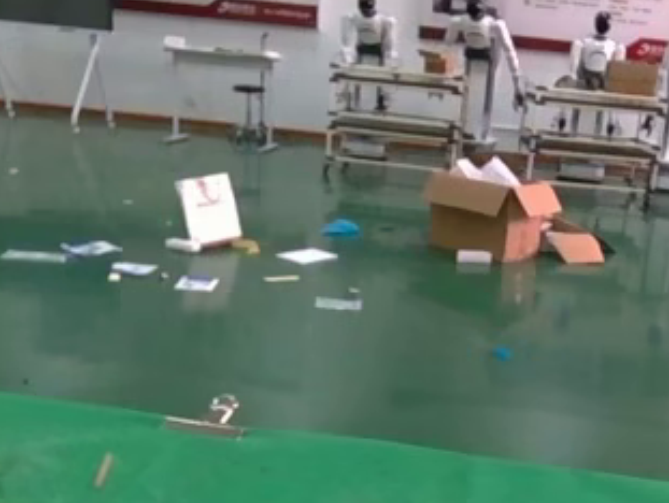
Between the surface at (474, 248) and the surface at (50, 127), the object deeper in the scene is the surface at (50, 127).
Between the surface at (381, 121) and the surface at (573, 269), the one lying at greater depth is the surface at (381, 121).
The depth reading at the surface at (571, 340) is 317 cm.
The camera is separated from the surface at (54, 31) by 569 cm.
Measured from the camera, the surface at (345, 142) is 563 cm away.
